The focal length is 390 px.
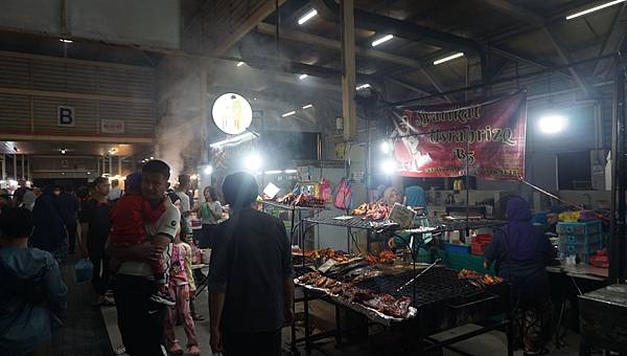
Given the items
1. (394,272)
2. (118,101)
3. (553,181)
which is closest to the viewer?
(394,272)

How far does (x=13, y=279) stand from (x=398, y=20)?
27.9ft

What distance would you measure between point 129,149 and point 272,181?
8.75 meters

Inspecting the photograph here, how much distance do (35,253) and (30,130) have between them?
11608 millimetres

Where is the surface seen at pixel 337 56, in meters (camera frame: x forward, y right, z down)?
(12.17, 0.73, -3.77)

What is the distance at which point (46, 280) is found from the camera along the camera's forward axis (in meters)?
2.79

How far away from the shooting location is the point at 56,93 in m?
12.4

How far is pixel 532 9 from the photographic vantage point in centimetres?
895

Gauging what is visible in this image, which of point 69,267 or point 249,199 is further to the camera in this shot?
point 69,267

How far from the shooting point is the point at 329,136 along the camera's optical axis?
15.4 meters

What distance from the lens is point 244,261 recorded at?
105 inches

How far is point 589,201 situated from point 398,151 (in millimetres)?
5566

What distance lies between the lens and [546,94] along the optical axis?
11688 mm

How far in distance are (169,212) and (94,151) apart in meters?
15.9

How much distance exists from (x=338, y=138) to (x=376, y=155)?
614 centimetres

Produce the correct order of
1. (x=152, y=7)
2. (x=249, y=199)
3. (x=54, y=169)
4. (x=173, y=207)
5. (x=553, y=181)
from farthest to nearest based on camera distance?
(x=54, y=169), (x=553, y=181), (x=152, y=7), (x=173, y=207), (x=249, y=199)

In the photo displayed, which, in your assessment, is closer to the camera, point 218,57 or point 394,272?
point 394,272

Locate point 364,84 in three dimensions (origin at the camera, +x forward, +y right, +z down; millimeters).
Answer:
(12719, 1639, -3024)

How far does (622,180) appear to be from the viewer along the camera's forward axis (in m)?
3.68

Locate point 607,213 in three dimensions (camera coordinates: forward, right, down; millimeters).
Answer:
(6516, 4873, 580)

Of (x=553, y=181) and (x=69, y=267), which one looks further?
(x=553, y=181)

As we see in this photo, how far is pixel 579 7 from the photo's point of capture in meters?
8.55

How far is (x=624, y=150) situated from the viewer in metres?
3.65
